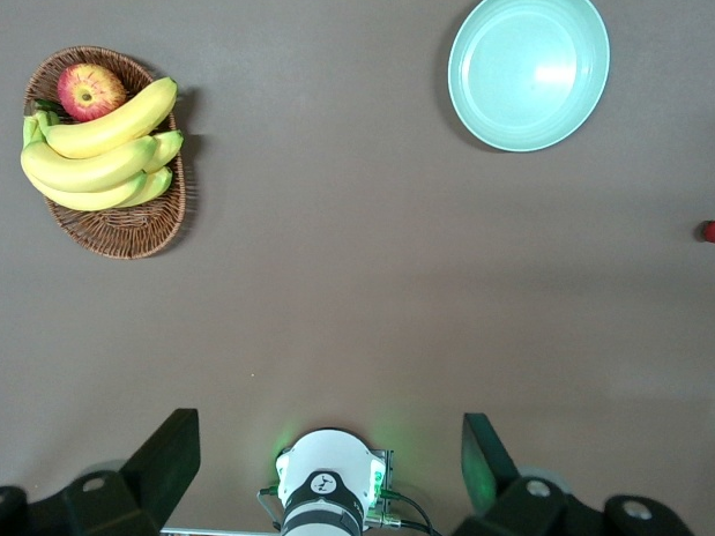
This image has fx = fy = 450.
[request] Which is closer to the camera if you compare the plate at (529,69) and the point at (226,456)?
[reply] The nearer one is the plate at (529,69).
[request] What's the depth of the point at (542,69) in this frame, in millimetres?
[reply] It's roughly 573 millimetres from the lens.
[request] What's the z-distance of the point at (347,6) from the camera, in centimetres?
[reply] Looks like 56.6 centimetres.
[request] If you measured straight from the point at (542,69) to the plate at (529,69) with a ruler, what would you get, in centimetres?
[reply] Approximately 1.6 centimetres.
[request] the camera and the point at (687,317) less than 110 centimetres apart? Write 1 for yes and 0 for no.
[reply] 1
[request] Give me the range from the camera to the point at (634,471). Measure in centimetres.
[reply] Looks like 76.4 centimetres.
